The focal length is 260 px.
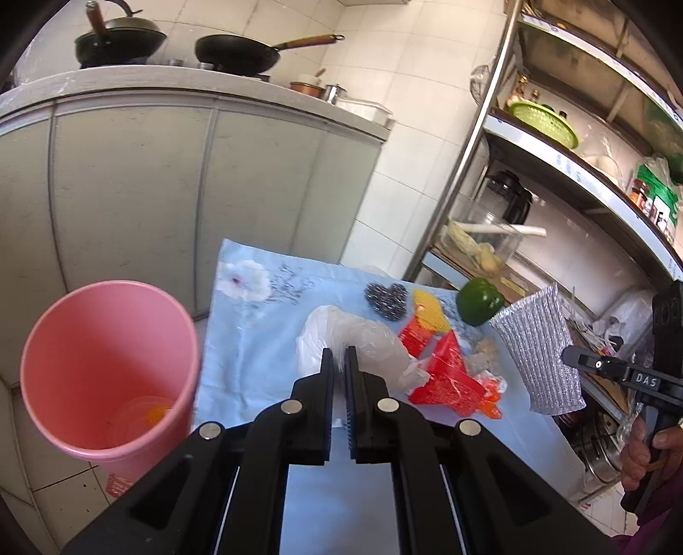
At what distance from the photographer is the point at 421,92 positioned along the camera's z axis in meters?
0.831

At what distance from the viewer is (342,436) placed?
0.701 feet

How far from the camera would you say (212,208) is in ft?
2.035

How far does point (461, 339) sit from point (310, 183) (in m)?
0.703

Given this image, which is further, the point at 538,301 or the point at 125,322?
the point at 125,322

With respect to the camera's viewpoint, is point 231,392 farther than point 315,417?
Yes

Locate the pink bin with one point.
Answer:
(107, 363)

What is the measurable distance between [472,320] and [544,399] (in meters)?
0.257

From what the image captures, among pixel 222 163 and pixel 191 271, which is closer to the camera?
pixel 222 163

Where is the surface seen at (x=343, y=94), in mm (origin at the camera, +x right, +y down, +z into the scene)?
(19, -909, 986)

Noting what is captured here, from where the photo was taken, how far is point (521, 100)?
1.400ft

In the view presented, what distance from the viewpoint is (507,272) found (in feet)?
2.454

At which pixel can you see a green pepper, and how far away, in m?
[478,301], 0.423 m

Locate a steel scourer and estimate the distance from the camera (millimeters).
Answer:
[386,299], 375 millimeters

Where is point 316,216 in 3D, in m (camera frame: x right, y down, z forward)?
(-0.091, -0.281, 0.983)

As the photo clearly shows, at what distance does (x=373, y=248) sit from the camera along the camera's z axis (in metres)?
1.207

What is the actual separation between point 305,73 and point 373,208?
851mm

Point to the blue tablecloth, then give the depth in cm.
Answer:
(252, 342), 26.8 cm

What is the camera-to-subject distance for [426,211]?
39.32 inches

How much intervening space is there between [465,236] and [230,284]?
1.963ft

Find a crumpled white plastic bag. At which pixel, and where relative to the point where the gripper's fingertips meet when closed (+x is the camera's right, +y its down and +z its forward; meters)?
(354,337), offset (0.008, -0.010, 0.003)

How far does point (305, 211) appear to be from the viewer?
92.0 cm

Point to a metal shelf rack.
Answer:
(555, 141)
